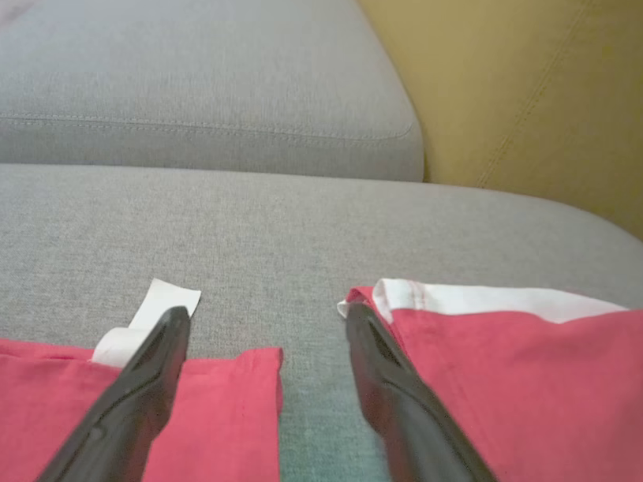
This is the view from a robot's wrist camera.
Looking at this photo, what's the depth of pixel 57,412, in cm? 12.0
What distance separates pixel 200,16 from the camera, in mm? 515
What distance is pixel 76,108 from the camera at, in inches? 14.7
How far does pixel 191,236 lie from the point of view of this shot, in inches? 8.8
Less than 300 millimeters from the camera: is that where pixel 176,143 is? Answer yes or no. No.
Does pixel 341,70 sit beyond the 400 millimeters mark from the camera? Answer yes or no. Yes.
